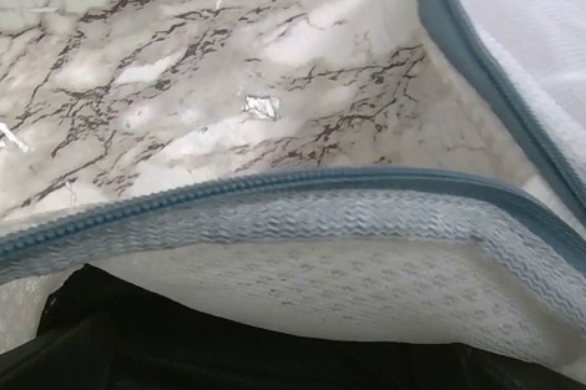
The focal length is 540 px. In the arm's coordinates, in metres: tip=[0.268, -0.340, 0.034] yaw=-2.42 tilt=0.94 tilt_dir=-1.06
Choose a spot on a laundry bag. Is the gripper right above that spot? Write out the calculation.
Laundry bag: pixel (570, 261)
Spot straight below the gripper: (260, 319)
Gap right in the image ≈ 0.039 m
Gap up in the image ≈ 0.015 m
Image right, in the arm's axes = (cos(yaw), sin(yaw)) = (cos(-2.42), sin(-2.42)) = (-0.751, -0.661)
Image up, in the arm's axes = (-sin(yaw), cos(yaw)) = (0.661, -0.751)
Move = gap right × image right + gap up × image up = 0.039 × (-0.751, -0.661) + 0.015 × (0.661, -0.751) = (-0.019, -0.037) m
Target = tip + move = (0.268, -0.340) + (-0.019, -0.037) = (0.249, -0.377) m
Distance to move = √((-0.019)² + (-0.037)²) = 0.042 m
Lined up (within 0.02 m)? 0.042 ≥ 0.02, so no
